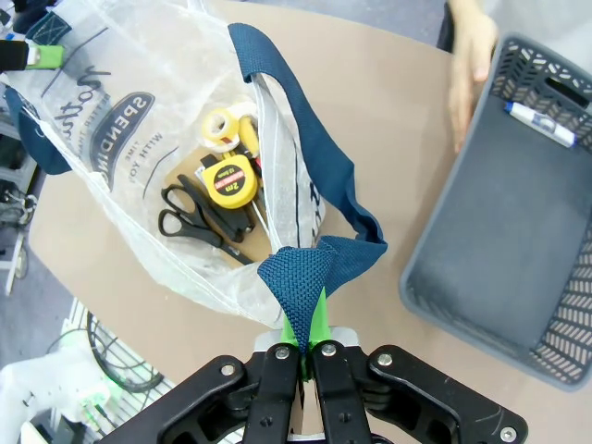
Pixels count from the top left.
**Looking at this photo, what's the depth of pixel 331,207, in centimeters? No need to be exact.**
42cm

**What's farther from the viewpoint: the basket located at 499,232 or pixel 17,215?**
pixel 17,215

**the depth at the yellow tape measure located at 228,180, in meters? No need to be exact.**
0.38m

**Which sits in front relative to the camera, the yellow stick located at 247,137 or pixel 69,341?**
the yellow stick located at 247,137

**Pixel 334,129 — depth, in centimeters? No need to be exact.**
43cm

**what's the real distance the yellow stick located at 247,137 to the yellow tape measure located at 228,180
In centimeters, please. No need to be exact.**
7cm

